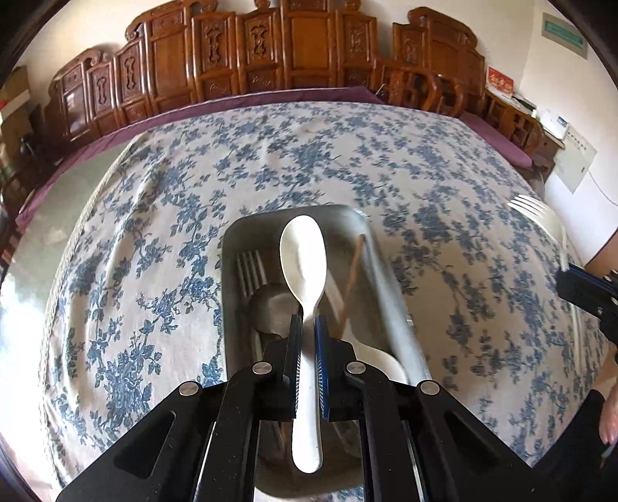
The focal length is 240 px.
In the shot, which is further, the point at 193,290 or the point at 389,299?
the point at 193,290

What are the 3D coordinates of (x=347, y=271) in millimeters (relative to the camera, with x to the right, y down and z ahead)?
(36, 8, 224)

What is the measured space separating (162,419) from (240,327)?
0.123 metres

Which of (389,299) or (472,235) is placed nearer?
(389,299)

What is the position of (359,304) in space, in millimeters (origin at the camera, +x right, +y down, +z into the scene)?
(45, 37, 207)

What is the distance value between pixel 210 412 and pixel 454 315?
0.743 ft

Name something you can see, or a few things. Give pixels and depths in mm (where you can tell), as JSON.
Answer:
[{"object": "metal spoon", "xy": [270, 309], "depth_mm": 185}, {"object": "held fork", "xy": [541, 216]}, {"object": "white spoon", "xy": [303, 263], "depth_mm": 150}, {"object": "metal fork", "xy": [249, 267], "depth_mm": 214}, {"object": "grey metal utensil tray", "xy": [232, 247], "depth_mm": 187}]

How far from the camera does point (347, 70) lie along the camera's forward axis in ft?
2.940

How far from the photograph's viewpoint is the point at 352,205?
28.2cm

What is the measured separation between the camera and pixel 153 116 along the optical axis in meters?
0.872

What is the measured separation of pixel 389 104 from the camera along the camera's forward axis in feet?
2.797

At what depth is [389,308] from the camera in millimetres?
173

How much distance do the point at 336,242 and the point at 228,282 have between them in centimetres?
11.4

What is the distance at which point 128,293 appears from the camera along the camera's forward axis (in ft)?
0.675

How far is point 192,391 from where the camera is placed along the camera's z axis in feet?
0.212

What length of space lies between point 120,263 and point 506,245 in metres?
0.521

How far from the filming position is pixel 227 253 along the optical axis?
0.179 metres

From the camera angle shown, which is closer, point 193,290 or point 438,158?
point 193,290
